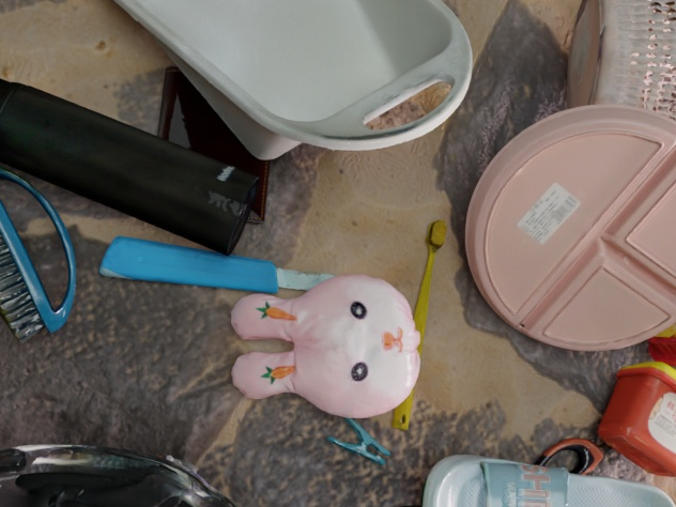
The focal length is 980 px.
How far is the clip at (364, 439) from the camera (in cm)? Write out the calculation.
Opposite edges: (327, 437), (385, 464)
Physical size across the view ≈ 5.4 cm
Apparent size = √((385 − 327)² + (464 − 437)²) = 64 px
Distance from the camera = focal length × physical size ÷ apparent size = 980 × 5.4 ÷ 64 = 82.7 cm
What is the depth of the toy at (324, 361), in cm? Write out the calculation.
Opposite edges: (232, 367), (420, 367)
Physical size across the view ≈ 15.8 cm
Apparent size = 420 − 232 = 188 px
Distance from the camera = focal length × physical size ÷ apparent size = 980 × 15.8 ÷ 188 = 82.4 cm
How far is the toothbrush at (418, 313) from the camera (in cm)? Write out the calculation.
Opposite edges: (439, 220), (398, 429)
Physical size across the view ≈ 18.8 cm
Apparent size = √((439 − 398)² + (429 − 220)²) = 213 px
Distance from the camera = focal length × physical size ÷ apparent size = 980 × 18.8 ÷ 213 = 86.5 cm
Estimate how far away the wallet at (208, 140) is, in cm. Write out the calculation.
Opposite edges: (166, 68), (263, 221)
Physical size across the view ≈ 15.3 cm
Apparent size = √((263 − 166)² + (221 − 68)²) = 181 px
Distance from the camera = focal length × physical size ÷ apparent size = 980 × 15.3 ÷ 181 = 82.8 cm
